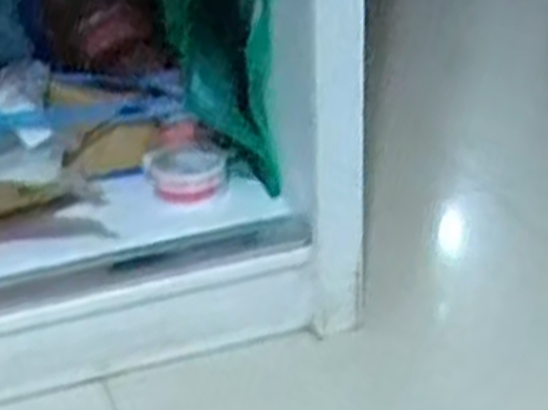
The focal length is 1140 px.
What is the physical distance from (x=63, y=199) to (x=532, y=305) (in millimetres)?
664

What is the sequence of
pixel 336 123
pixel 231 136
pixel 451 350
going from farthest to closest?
pixel 451 350 → pixel 231 136 → pixel 336 123

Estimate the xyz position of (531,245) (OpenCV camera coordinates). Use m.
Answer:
(0.342, 0.053, 1.533)

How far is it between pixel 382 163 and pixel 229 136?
0.170 m

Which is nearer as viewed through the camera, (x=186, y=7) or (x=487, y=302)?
(x=186, y=7)

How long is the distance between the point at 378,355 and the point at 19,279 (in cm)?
41.4

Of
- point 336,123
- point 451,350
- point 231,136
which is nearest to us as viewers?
point 336,123

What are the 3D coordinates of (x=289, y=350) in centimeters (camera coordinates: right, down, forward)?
(1.7, 15.8, 123.6)

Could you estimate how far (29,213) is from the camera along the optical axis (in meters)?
1.161

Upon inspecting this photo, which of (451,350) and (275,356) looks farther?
(451,350)

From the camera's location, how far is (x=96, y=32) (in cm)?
133.8

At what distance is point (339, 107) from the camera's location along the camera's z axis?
1.114 meters

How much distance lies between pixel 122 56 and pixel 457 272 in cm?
49.0

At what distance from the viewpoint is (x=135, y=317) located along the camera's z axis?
3.772 ft

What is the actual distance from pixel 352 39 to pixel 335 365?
402 millimetres

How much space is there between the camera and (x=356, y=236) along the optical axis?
3.927ft

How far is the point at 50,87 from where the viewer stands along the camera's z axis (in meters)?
1.242

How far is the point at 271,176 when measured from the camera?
123.0cm

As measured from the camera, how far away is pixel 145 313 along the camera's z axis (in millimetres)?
1151

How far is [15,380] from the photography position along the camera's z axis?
44.51 inches

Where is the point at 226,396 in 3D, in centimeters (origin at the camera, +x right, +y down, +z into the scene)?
(-5.1, 20.6, 122.5)

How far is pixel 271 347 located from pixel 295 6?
1.213ft

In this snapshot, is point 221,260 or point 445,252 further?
point 445,252
